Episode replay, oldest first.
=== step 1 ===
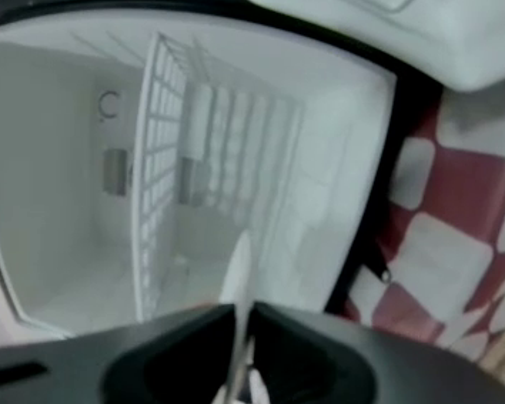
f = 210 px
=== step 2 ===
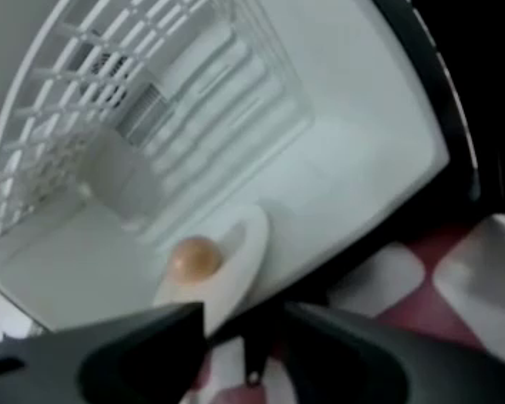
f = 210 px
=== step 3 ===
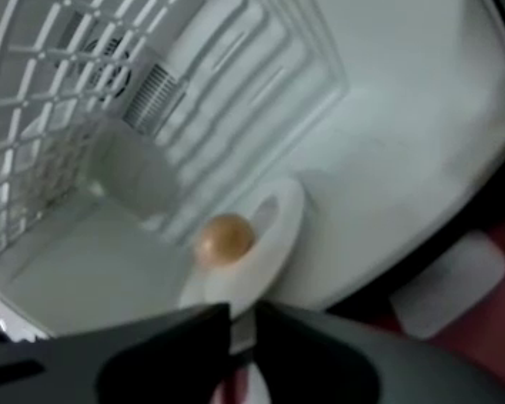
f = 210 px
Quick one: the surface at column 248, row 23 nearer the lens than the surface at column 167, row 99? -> yes
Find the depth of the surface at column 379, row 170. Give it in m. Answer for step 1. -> 0.192 m or so.
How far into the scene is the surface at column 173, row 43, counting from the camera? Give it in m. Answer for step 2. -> Roughly 0.226 m from the viewpoint.
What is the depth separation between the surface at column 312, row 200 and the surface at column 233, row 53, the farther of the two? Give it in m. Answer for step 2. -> About 0.067 m.
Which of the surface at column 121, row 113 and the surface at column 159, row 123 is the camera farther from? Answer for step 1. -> The surface at column 121, row 113 is more distant.
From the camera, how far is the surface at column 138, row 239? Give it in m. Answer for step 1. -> Around 0.190 m.
